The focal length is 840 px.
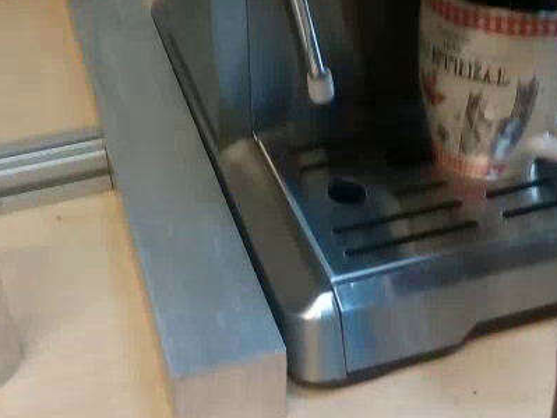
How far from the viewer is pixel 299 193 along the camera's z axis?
407mm

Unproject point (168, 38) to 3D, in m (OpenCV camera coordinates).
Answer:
(-0.068, -0.105, 0.523)

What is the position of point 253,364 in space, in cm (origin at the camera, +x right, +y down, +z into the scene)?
(-1.0, 6.3, 34.3)

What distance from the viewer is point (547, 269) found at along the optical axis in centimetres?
38.7

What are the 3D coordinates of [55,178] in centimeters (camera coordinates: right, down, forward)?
(-12.9, -1.8, 48.3)

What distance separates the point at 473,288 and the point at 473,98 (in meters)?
0.083

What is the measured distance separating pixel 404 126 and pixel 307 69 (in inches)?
2.50

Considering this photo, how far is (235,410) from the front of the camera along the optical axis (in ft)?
1.179

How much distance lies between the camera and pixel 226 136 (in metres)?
0.438

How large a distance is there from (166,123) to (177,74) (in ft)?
0.165

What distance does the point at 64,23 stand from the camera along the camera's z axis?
63.8cm

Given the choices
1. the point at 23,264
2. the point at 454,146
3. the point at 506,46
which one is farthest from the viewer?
the point at 23,264

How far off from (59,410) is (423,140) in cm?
22.2

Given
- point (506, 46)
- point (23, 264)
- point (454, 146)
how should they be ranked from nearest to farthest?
1. point (506, 46)
2. point (454, 146)
3. point (23, 264)

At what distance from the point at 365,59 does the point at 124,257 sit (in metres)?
0.163

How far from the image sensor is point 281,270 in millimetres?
372

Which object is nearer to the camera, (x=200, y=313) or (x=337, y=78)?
(x=200, y=313)

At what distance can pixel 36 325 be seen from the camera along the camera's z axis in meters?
0.417

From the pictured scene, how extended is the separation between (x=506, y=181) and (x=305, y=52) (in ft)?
0.374

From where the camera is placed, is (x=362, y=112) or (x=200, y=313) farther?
(x=362, y=112)

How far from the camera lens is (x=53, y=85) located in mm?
575

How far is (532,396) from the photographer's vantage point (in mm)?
386

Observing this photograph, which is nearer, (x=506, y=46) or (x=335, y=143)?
(x=506, y=46)
